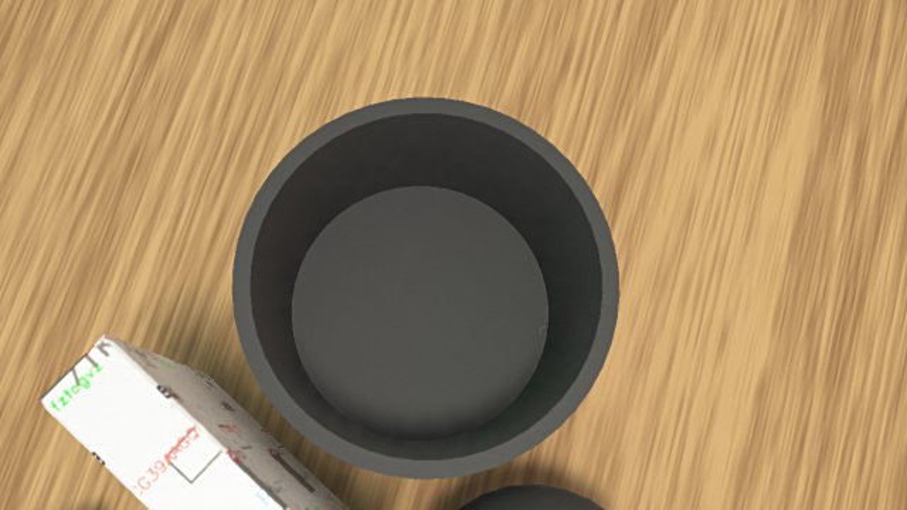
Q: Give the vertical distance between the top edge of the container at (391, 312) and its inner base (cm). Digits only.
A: 5
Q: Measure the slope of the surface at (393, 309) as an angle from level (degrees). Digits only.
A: 0
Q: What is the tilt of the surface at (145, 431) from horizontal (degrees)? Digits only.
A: 0
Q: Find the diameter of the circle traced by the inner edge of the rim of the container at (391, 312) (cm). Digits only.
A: 9
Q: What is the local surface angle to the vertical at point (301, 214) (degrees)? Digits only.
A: 5
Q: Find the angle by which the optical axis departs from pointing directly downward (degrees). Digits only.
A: 12
